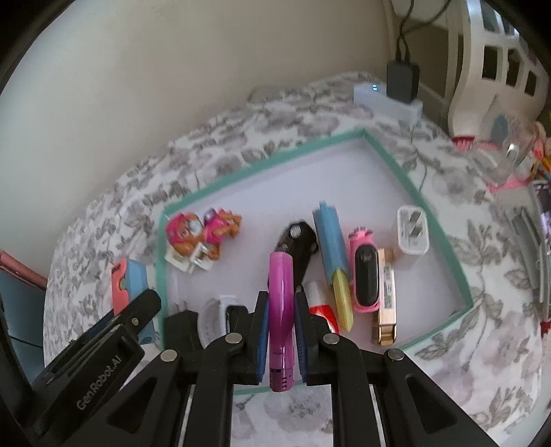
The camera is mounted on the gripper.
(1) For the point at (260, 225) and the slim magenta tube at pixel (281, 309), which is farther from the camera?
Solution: The point at (260, 225).
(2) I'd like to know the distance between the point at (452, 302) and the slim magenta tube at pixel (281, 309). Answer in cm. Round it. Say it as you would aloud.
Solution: Seventeen centimetres.
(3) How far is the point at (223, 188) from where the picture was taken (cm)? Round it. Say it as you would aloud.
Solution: Twenty-six centimetres.
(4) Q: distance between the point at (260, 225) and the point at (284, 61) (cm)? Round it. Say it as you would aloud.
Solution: Thirty-nine centimetres.
